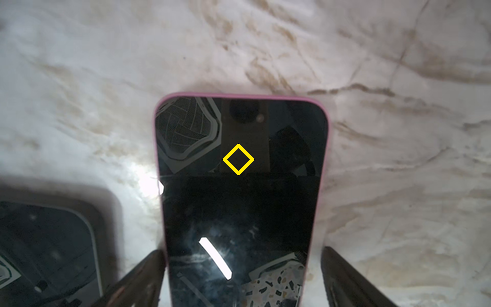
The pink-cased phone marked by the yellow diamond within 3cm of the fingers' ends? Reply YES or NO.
NO
